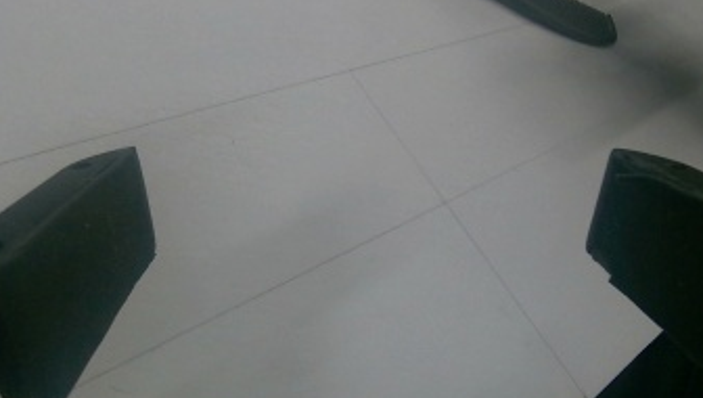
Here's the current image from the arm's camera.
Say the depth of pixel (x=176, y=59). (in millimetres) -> 225 millimetres.
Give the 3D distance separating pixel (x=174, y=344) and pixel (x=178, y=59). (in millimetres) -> 140 millimetres.
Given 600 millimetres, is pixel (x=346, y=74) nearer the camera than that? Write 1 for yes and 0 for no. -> 1
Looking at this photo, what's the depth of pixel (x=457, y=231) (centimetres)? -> 22.3 centimetres.
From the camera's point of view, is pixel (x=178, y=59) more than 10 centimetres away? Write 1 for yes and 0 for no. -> 1
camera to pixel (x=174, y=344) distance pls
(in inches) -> 6.3 inches.
